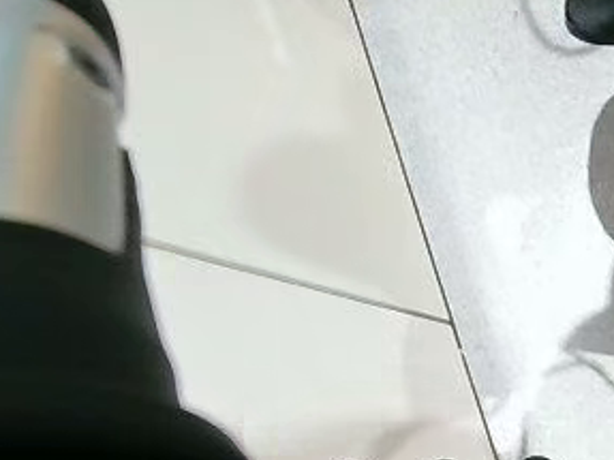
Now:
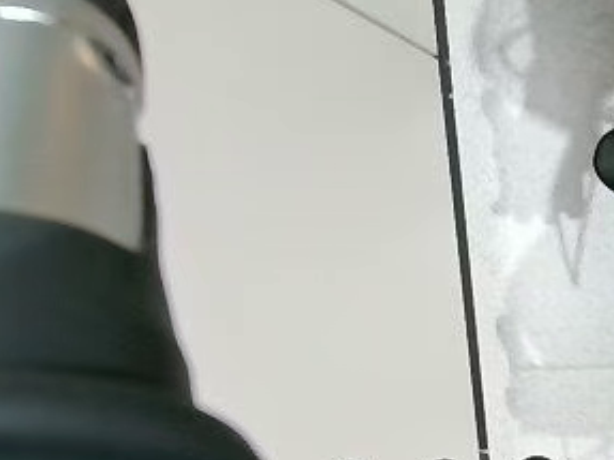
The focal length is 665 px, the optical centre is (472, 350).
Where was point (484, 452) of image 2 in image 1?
out of view
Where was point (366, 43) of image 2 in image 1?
[394, 343]
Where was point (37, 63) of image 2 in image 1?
on the gripper
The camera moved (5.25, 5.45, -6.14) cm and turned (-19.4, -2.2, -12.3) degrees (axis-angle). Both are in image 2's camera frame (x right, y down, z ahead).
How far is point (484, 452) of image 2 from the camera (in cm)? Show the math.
In image 1: out of view, so can't triangulate
Depth by eye: about 67.7 cm
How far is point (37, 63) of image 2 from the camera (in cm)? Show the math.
In image 1: it moves with the camera, so can't triangulate
Depth by eye: about 6.6 cm
